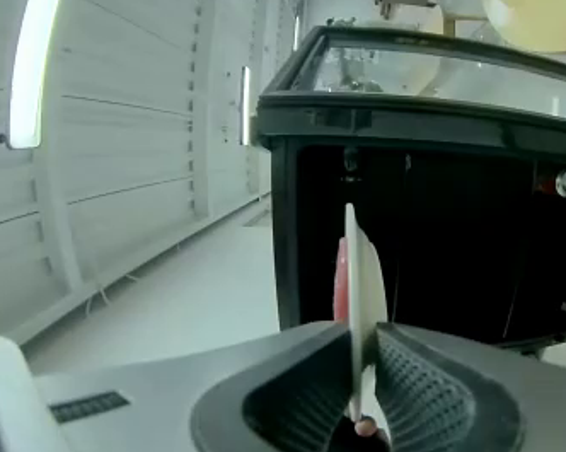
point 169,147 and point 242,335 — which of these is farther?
point 169,147

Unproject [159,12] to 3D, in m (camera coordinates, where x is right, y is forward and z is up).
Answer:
(-1.406, 2.148, 2.038)

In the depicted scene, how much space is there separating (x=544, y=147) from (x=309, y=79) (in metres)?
0.323

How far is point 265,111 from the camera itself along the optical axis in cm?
27.1

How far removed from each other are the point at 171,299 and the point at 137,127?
5.119 feet

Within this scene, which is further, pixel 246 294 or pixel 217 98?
pixel 217 98

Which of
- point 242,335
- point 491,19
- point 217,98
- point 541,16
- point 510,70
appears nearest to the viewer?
point 541,16

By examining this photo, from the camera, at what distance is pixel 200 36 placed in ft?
9.261

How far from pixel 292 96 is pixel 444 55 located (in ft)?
1.345

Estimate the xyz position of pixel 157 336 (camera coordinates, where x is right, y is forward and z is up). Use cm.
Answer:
(-81.7, 162.0, -69.1)

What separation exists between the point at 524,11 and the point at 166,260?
303.6cm

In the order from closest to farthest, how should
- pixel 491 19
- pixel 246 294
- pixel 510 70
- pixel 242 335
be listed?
pixel 491 19 → pixel 510 70 → pixel 242 335 → pixel 246 294

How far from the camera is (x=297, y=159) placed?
0.333 m

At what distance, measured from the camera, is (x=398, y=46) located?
42.1 centimetres

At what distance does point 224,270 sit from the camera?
2511mm

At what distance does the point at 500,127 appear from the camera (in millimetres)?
199

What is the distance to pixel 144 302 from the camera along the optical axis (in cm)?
197.8

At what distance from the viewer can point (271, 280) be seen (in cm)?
230.3

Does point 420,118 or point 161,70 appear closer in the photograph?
point 420,118

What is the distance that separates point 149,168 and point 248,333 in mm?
1902

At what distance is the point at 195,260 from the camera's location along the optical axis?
2743 mm

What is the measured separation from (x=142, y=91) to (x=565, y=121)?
9.669ft

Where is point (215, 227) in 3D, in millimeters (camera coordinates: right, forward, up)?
(-936, 3722, -29)
